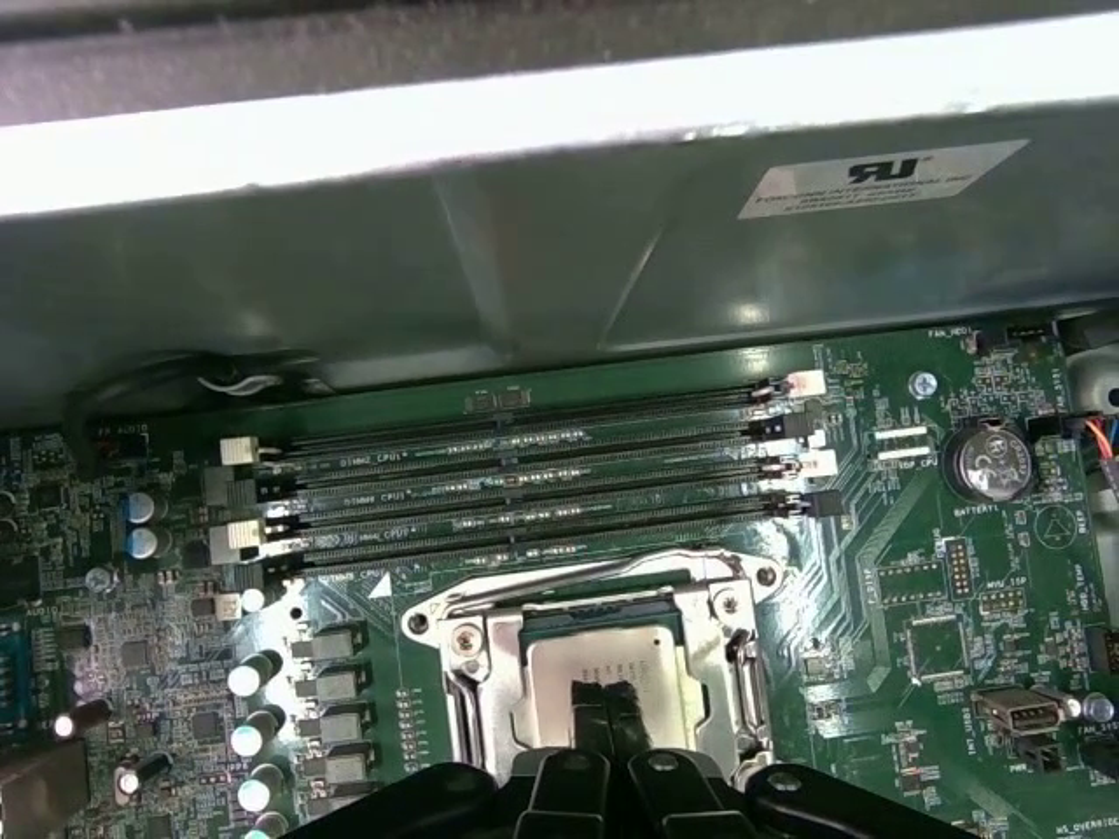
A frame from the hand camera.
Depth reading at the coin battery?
18.7 centimeters
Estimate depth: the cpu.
17.9 centimeters
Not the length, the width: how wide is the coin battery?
2.4 centimeters
